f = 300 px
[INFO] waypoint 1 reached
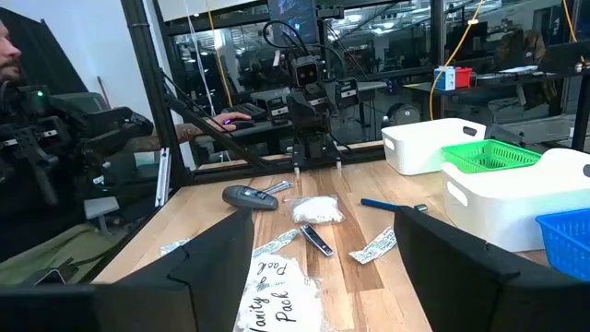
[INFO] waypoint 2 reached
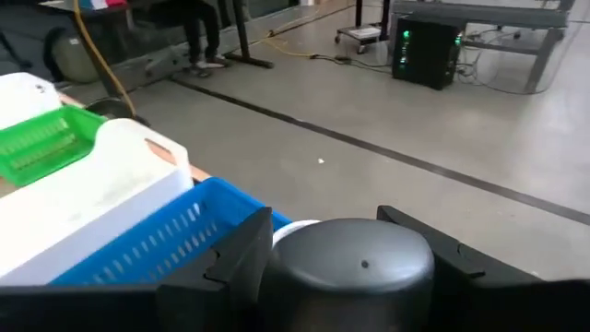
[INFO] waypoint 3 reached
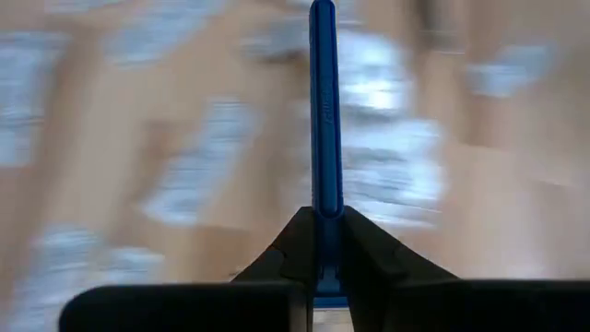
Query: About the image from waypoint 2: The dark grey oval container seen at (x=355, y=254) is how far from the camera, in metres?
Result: 0.07 metres.
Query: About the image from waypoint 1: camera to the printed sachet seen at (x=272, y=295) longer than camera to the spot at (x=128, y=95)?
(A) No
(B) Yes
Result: (A) No
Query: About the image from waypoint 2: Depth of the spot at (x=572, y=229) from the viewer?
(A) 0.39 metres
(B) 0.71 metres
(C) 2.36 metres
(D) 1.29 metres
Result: (D) 1.29 metres
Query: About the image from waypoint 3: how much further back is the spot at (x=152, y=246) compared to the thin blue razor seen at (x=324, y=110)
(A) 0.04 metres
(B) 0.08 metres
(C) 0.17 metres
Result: (B) 0.08 metres
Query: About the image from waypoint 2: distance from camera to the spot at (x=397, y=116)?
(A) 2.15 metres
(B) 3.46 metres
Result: (A) 2.15 metres
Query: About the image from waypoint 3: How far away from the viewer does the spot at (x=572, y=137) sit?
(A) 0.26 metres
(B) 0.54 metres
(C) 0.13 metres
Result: (A) 0.26 metres
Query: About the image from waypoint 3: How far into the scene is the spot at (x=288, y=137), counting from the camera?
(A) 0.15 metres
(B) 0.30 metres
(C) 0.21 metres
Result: (C) 0.21 metres
